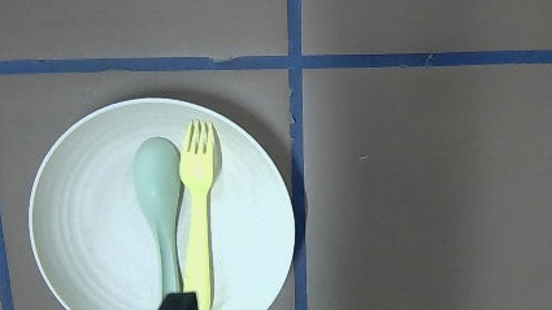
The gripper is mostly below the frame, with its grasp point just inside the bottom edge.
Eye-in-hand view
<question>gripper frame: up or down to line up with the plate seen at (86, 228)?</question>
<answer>down</answer>
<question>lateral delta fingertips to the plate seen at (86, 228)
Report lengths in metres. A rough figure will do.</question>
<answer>left by 0.21 metres</answer>
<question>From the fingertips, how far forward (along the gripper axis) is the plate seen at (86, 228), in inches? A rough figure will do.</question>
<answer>about 12 inches</answer>
